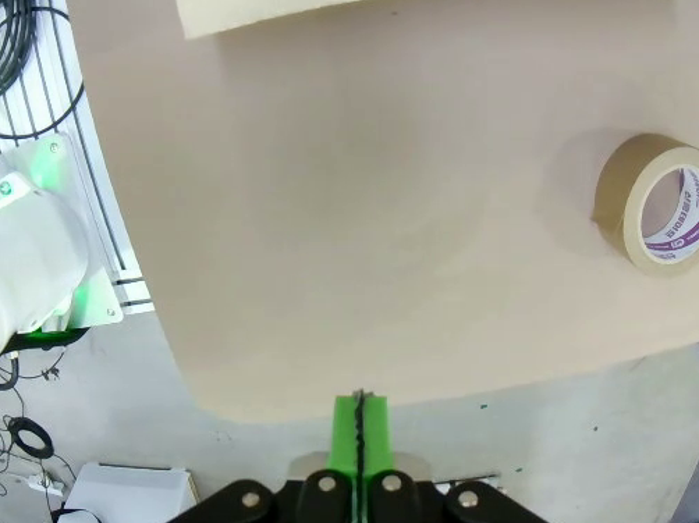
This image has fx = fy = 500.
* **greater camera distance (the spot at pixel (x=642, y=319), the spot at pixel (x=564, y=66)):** the spot at pixel (x=642, y=319)
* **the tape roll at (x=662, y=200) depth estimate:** 377 mm
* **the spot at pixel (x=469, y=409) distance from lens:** 1615 mm
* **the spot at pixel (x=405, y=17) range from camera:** 316 mm
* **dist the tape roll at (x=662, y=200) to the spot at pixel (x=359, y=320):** 289 mm
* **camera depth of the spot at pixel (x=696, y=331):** 435 mm
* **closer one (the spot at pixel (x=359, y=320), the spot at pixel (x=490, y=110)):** the spot at pixel (x=490, y=110)
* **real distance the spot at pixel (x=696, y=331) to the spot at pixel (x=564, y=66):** 319 mm
